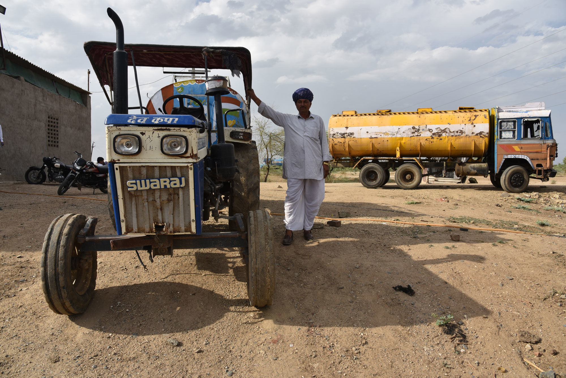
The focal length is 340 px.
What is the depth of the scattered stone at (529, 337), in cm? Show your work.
Edge pixels: (518, 334), (541, 340)
Real size ≈ 17.7 cm
Size in the image = √((541 - 518)² + (340 - 334)²) = 24 px
Distance = focal length · real size / size in the image = 340 · 17.7 / 24 = 250.8 cm
